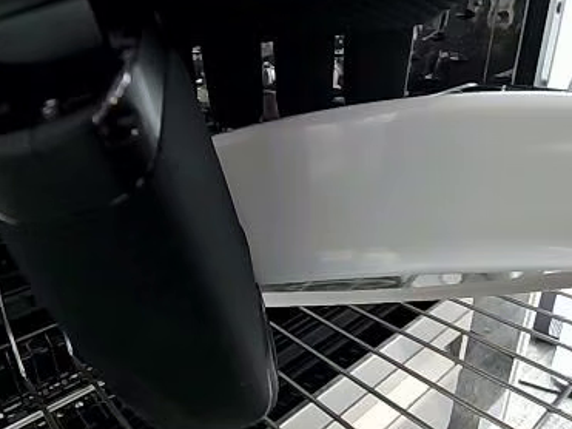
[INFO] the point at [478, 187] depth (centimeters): 10.2
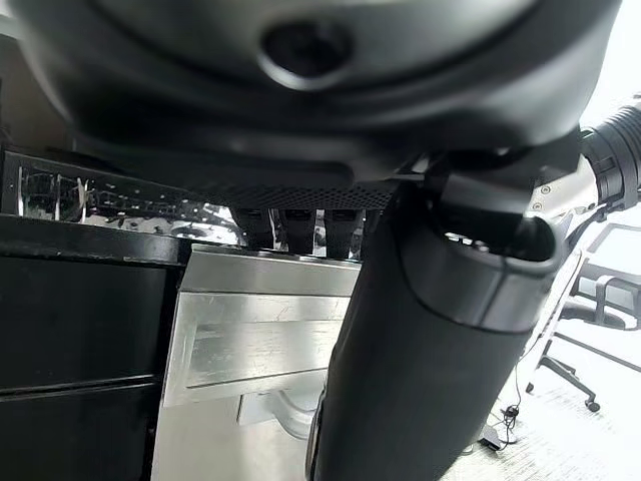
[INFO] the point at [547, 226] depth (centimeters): 6.2
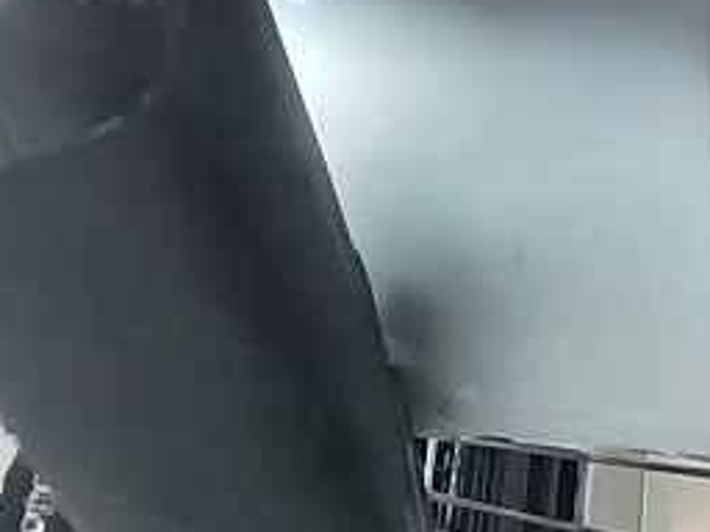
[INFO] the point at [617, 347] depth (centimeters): 8.3
